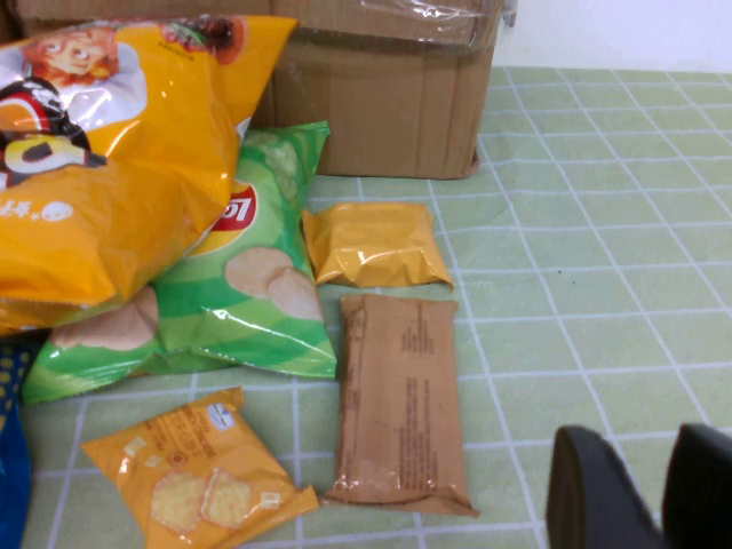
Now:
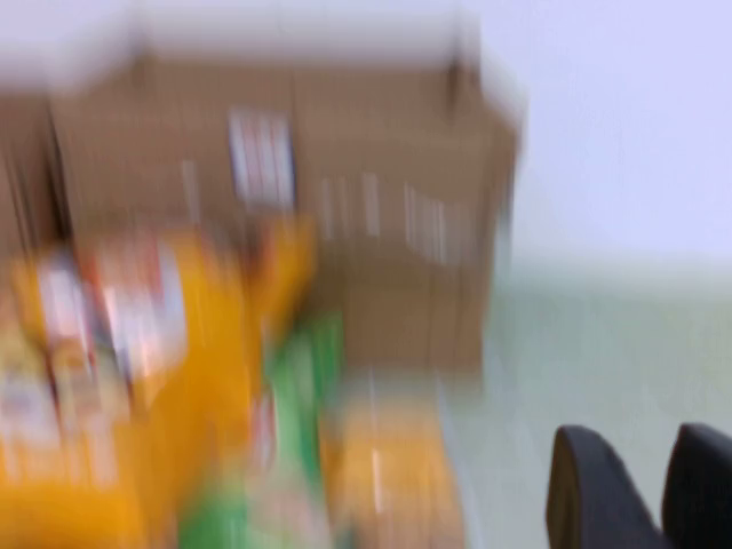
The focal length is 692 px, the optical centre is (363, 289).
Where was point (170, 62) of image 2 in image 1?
out of view
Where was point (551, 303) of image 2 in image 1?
[552, 104]
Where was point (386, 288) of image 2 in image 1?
[373, 84]
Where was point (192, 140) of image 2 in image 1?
out of view
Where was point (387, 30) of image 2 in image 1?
out of view
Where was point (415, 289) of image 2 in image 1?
[406, 85]
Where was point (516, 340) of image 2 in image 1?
[513, 143]
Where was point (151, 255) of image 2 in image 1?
[104, 38]
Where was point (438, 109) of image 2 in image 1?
out of view
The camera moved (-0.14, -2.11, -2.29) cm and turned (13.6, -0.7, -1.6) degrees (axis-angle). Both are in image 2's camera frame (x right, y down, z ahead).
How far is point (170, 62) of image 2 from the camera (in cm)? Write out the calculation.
In image 1: out of view, so can't triangulate
Estimated depth ≈ 56.7 cm
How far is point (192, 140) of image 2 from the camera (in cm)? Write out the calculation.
In image 1: out of view, so can't triangulate
Estimated depth ≈ 42.3 cm
